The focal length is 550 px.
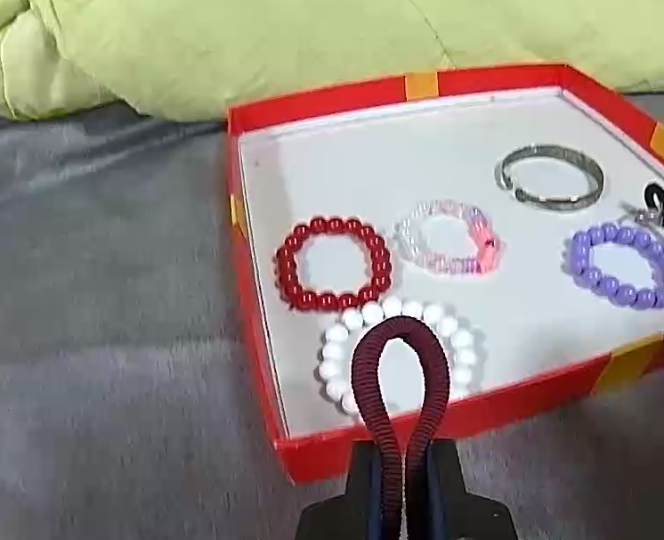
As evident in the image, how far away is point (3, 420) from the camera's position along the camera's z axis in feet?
0.74

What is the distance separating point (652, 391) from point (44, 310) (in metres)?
0.31

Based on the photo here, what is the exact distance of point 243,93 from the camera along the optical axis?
1.270ft

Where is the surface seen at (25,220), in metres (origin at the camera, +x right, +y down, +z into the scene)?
(-0.236, -0.042, 0.372)

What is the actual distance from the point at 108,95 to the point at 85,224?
0.367 feet

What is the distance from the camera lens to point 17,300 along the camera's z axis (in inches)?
11.57

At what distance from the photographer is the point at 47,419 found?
22.3cm

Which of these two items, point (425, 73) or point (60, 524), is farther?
point (425, 73)

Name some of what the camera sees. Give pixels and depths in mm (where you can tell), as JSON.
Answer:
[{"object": "dark red hair band", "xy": [400, 364]}, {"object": "light green quilt", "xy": [325, 7], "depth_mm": 364}, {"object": "red tray", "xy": [467, 408], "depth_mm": 178}, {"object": "metal bangle", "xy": [549, 178]}]

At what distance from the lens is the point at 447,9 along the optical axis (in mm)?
375

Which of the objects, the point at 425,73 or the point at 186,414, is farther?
the point at 425,73

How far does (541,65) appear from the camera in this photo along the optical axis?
386mm

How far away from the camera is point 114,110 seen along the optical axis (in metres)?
0.42

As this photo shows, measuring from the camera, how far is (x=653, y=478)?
165 millimetres

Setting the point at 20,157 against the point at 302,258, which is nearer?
the point at 302,258

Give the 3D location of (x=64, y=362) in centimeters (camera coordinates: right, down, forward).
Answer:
(-13.6, 4.3, 24.9)

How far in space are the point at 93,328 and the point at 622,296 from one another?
0.855ft

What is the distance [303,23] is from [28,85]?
8.71 inches
